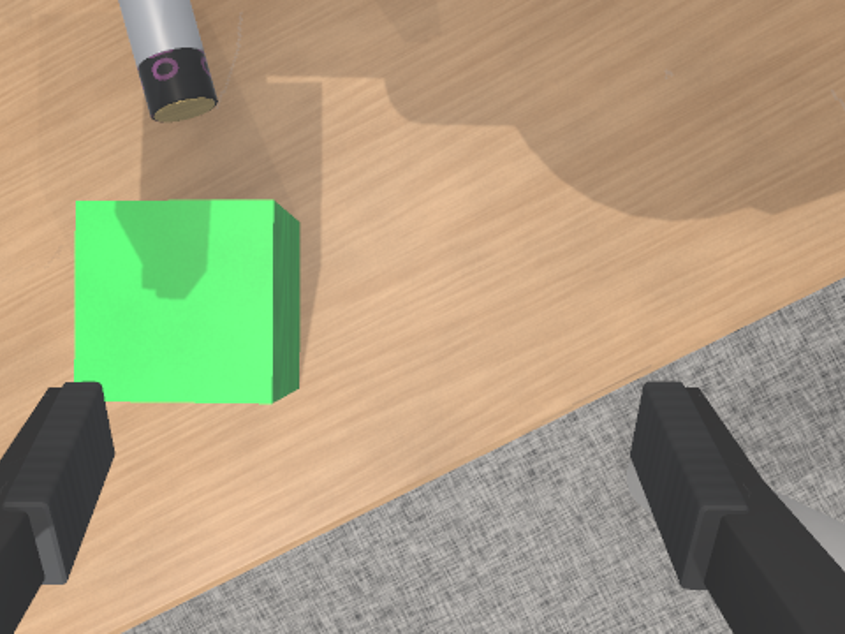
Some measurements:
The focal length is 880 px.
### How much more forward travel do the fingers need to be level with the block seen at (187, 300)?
Close to 46 millimeters.

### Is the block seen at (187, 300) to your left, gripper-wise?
yes

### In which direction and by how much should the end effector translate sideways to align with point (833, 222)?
Maybe 120 millimeters right.

